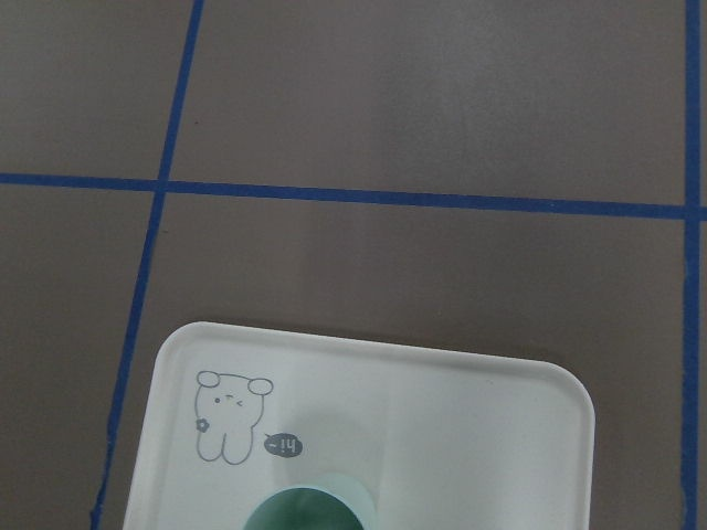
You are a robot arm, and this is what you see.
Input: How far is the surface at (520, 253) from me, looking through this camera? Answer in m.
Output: 0.37 m
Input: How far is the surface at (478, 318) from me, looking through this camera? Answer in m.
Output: 0.37 m
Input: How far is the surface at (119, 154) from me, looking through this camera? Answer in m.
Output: 0.44 m
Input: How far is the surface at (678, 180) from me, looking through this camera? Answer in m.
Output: 0.36 m
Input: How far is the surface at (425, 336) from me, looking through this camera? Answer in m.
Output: 0.37 m
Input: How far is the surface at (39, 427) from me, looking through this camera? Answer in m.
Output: 0.40 m
